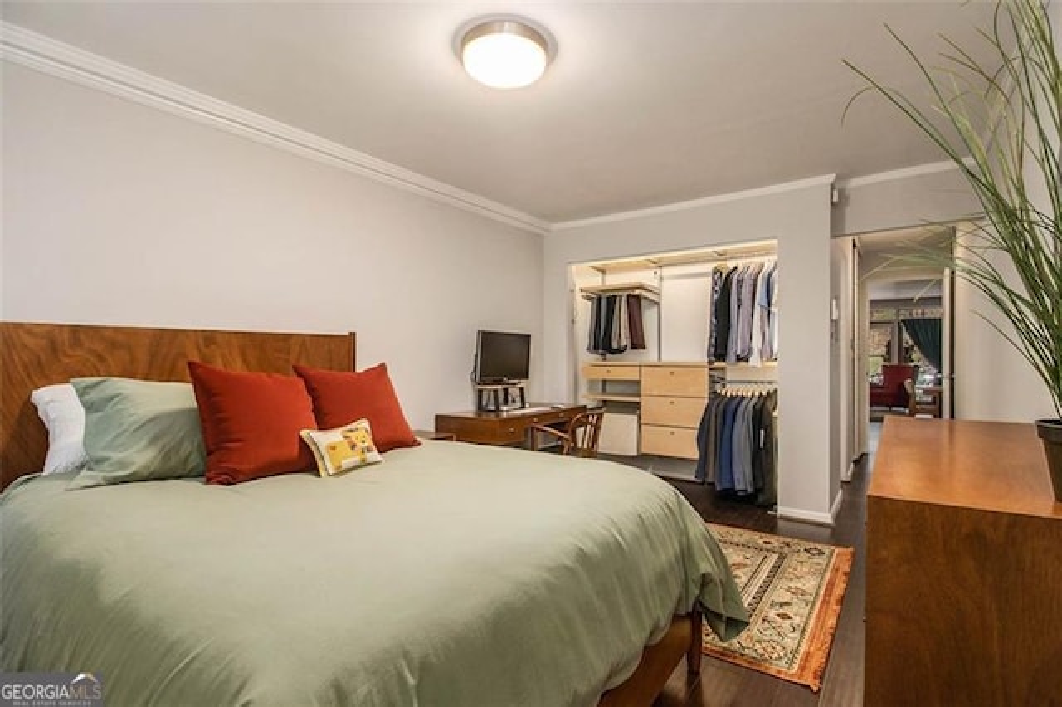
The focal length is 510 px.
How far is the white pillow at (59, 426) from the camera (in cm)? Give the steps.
Edge pixels: (54, 384), (69, 472)
True size ≈ 34.3 cm
Size in the image = sqrt((69 - 54)^2 + (472 - 384)^2) = 89 px
Depth = focal length * true size / size in the image = 510 * 34.3 / 89 = 196.6 cm
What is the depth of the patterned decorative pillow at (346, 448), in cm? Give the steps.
Edge pixels: (304, 443), (369, 424)
True size ≈ 27.4 cm
Size in the image = sqrt((369 - 304)^2 + (443 - 424)^2) = 68 px
Depth = focal length * true size / size in the image = 510 * 27.4 / 68 = 205.5 cm
